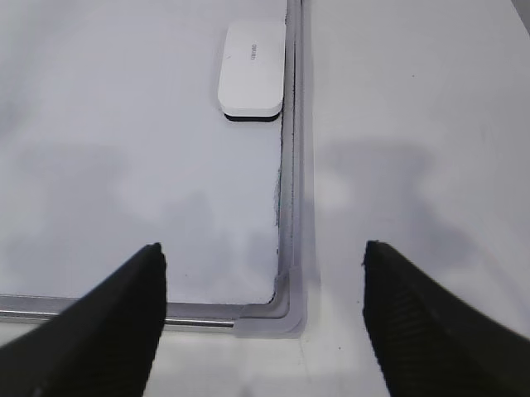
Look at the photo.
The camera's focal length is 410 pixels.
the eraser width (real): 6.5 centimetres
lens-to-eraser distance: 41.1 centimetres
